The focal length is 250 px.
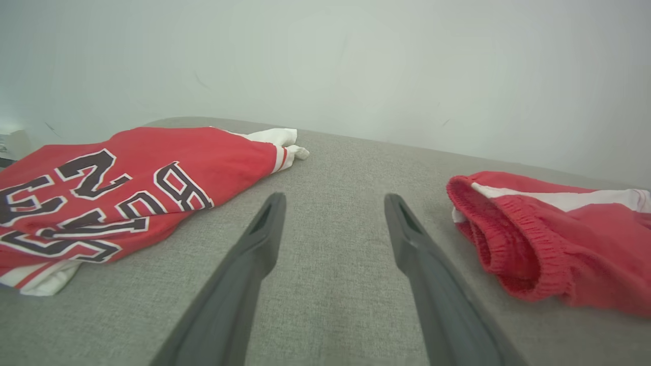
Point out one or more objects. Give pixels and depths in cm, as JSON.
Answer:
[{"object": "garment", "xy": [153, 173], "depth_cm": 20.7}, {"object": "pale wall", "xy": [356, 61], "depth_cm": 51.4}]

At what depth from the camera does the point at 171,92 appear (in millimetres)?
569

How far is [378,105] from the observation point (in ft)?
1.84

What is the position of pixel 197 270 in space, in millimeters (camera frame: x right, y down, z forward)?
(-96, 57, 179)

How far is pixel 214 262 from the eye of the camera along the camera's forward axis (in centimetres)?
18.6

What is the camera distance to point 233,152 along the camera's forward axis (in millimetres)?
243

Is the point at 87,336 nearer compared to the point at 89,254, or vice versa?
the point at 87,336

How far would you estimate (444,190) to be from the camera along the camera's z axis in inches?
11.66

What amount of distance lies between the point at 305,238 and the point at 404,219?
0.13m

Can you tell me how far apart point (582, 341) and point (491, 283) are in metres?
0.07

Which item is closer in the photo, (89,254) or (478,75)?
(89,254)

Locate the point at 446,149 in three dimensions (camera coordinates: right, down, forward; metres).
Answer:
(0.298, -0.113, 0.609)

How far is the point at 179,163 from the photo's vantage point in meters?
0.22

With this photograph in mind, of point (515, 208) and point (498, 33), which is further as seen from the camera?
point (498, 33)

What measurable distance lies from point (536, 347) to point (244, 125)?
448mm

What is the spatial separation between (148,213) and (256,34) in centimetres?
46.6

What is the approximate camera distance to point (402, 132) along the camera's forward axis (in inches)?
23.34

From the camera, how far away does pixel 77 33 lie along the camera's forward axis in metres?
0.51
